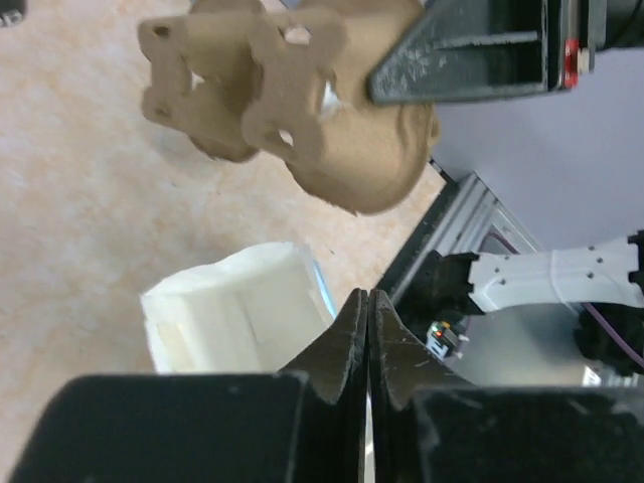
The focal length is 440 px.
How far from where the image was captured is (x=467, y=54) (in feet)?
0.627

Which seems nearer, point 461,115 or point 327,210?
point 327,210

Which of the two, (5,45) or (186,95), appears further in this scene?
(5,45)

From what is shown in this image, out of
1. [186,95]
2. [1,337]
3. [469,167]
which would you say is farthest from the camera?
[469,167]

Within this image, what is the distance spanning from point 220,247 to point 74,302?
6.76 inches

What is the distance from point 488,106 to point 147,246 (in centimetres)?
58.2

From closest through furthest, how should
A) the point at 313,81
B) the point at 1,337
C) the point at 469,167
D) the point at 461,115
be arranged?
the point at 313,81 < the point at 1,337 < the point at 461,115 < the point at 469,167

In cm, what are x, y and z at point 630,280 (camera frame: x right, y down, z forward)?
(31.2, 3.9, 40.7)

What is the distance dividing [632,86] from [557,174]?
196 millimetres

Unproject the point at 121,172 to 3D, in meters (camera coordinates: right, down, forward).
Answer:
(-0.244, -0.084, 0.559)

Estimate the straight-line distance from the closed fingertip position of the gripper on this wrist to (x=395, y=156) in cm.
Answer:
8.0

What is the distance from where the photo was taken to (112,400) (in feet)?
0.111

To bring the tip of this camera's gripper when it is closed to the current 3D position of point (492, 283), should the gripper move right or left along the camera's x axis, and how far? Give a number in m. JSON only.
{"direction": "right", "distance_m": 0.197}

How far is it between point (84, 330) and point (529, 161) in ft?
2.384

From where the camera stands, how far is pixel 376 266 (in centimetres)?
68.6

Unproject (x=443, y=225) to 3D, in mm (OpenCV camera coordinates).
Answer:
(220, -28, 771)

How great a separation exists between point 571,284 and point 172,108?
1.413ft

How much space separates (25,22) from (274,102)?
1.741ft

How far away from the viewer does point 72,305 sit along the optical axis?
19.60 inches

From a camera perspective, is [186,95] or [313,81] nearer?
[313,81]

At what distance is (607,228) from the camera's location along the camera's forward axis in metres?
0.755

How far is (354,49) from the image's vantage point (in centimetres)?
17.7

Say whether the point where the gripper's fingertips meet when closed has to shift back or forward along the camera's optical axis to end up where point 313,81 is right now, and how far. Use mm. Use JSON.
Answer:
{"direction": "forward", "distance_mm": 37}

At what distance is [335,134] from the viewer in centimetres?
18.6

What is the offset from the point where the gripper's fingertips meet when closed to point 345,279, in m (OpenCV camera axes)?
(0.021, 0.037, 0.507)

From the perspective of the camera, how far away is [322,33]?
179 millimetres

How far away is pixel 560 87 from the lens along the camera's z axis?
184 millimetres
